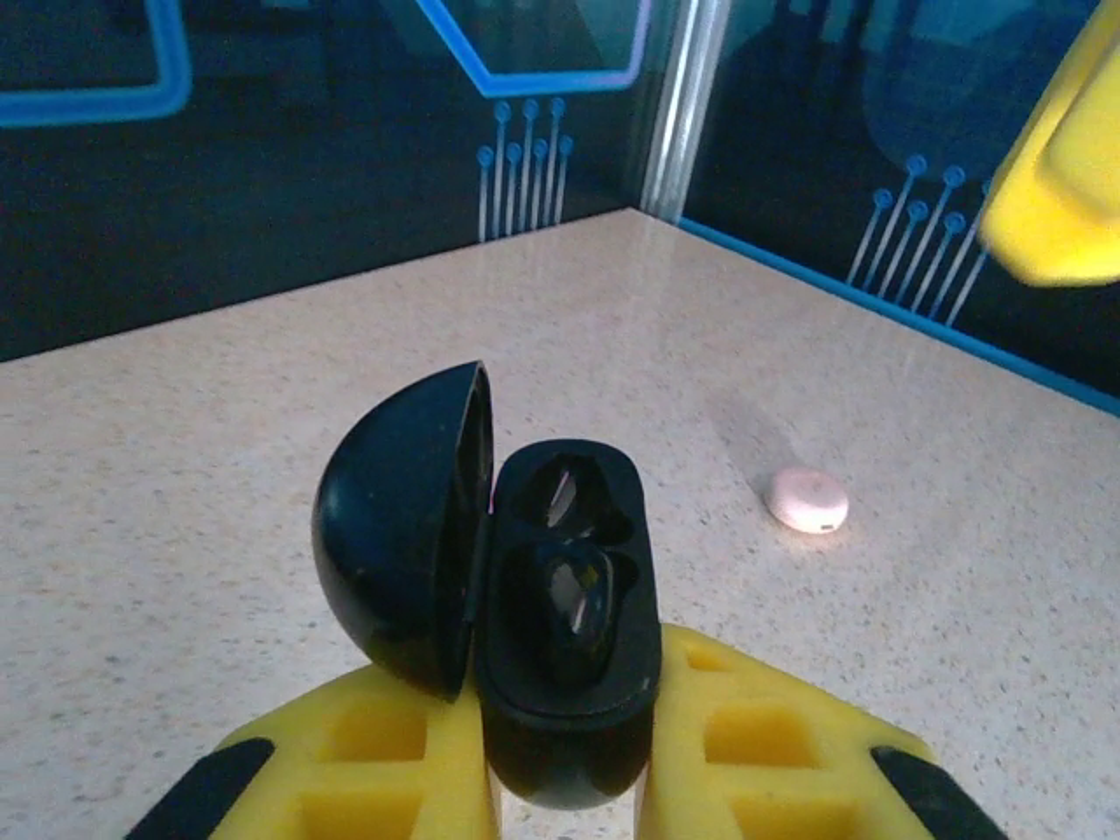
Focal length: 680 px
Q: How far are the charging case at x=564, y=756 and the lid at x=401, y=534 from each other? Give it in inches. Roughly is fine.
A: Approximately 1 in.
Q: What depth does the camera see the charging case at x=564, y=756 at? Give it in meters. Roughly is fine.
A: Roughly 0.07 m.
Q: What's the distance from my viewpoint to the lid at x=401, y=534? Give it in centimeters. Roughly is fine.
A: Somewhere near 6 cm.
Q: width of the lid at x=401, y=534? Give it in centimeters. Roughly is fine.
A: Somewhere near 2 cm.
